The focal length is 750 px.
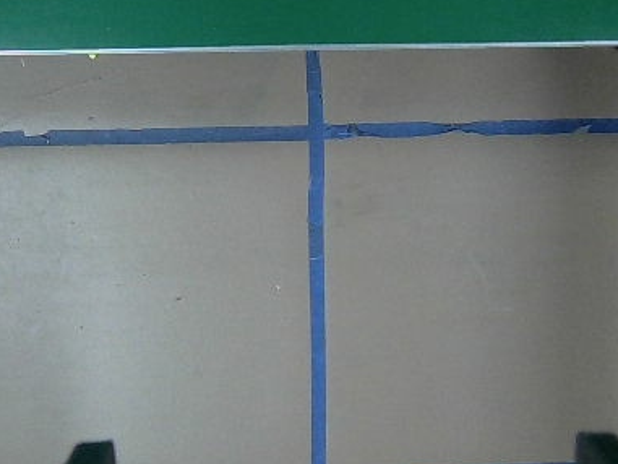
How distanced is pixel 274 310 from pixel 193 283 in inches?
2.30

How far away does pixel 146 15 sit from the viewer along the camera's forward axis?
40.5cm

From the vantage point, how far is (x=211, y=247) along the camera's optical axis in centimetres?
50.7

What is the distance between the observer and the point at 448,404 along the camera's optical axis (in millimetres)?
537

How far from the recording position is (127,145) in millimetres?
491

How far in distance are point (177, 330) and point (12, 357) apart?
114mm

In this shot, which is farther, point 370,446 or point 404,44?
point 370,446

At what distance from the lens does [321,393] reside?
1.737ft

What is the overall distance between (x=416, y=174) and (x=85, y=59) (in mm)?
232

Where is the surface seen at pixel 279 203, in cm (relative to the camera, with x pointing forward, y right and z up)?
(50.4, -2.0, 1.9)

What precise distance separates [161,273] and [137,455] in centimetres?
13.0

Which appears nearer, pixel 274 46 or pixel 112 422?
pixel 274 46

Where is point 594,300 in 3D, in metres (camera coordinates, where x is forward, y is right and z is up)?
(0.530, 0.197, -0.047)

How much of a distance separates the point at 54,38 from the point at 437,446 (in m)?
0.371

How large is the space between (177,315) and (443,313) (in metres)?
0.182

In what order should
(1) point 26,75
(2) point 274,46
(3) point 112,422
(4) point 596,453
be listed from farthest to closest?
(3) point 112,422 > (1) point 26,75 > (2) point 274,46 > (4) point 596,453

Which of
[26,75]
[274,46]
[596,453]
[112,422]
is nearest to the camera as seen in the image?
[596,453]

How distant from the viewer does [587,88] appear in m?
0.504

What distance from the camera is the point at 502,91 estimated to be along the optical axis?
1.643 ft

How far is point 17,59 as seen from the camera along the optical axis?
47.7 centimetres

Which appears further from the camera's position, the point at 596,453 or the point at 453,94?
the point at 453,94

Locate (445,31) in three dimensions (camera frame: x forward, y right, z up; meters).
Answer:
(0.417, 0.076, 0.112)

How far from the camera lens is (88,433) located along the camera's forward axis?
524 millimetres
